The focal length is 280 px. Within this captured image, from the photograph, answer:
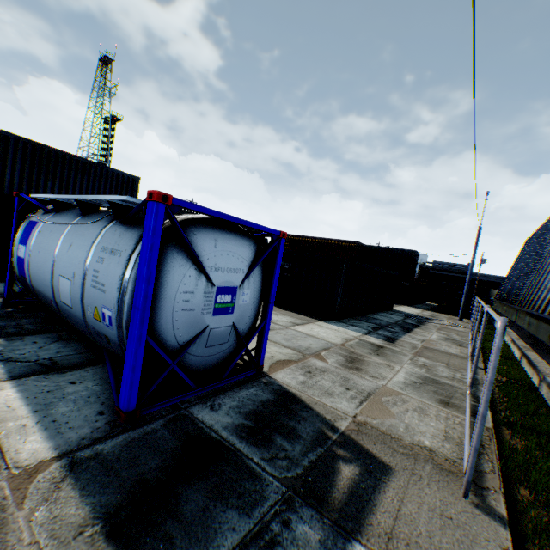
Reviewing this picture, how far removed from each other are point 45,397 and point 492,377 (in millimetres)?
5781

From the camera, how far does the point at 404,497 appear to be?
3160mm

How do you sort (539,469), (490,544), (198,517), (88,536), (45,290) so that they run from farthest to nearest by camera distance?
(45,290)
(539,469)
(490,544)
(198,517)
(88,536)

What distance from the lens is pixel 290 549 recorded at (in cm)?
237

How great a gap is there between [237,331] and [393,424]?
3.13m

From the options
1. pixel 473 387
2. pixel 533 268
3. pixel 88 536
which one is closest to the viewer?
pixel 88 536

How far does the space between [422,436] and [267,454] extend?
2.71 meters

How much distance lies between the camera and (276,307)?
1410cm

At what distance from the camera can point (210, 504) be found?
2660 millimetres

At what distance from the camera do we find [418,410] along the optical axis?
5387 millimetres

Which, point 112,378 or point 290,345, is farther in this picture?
point 290,345

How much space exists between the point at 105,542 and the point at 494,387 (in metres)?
9.43

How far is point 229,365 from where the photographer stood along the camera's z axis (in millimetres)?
5195

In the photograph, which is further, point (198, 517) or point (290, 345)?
point (290, 345)

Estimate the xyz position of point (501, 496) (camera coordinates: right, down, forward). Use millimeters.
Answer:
(2835, 2771, 3443)

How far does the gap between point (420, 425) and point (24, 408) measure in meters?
5.97

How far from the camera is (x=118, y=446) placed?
317 cm

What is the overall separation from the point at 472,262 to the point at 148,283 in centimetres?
2557

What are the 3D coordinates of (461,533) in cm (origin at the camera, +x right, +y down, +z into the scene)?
(191, 265, 282)

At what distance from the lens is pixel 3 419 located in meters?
3.28

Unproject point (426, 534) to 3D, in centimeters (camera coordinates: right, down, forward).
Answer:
(151, 258, 274)

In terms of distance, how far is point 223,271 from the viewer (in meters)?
4.58
